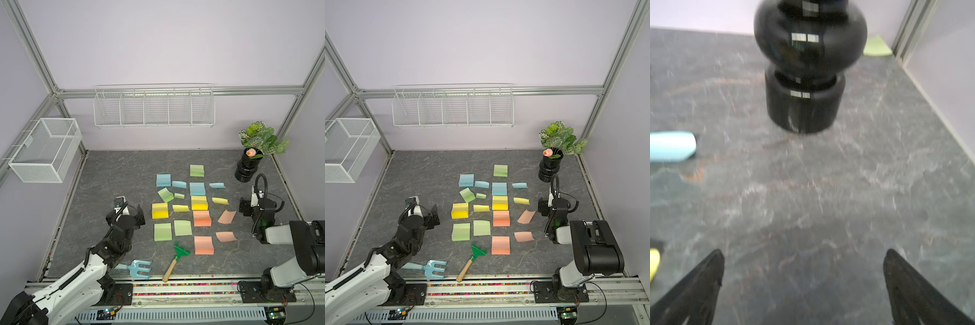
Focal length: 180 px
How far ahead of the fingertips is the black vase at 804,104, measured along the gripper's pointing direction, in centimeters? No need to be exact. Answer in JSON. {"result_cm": 12}
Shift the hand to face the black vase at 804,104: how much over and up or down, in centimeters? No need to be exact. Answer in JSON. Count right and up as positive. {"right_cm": 0, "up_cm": 5}
